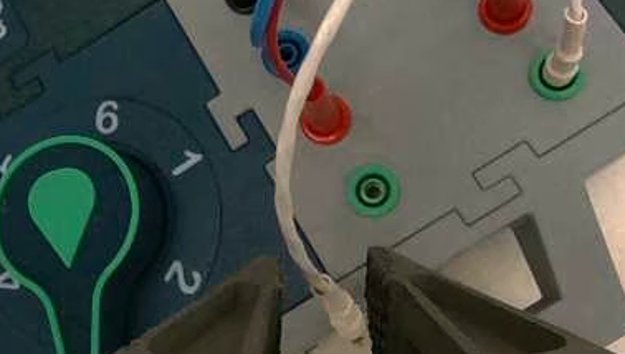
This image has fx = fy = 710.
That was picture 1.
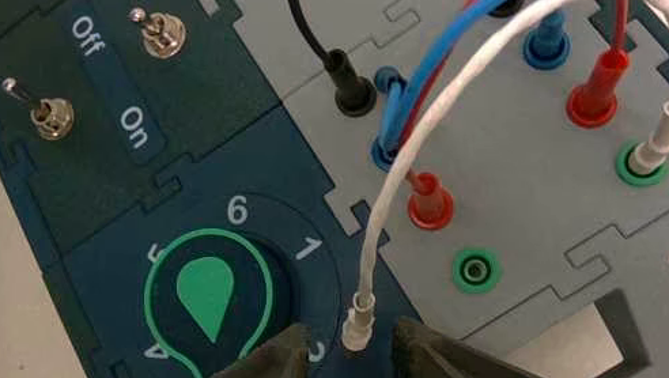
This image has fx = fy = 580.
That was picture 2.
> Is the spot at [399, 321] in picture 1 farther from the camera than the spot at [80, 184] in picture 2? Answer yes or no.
No
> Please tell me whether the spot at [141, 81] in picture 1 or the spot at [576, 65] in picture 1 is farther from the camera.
spot at [141, 81] in picture 1
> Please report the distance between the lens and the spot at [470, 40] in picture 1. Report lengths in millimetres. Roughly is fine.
189
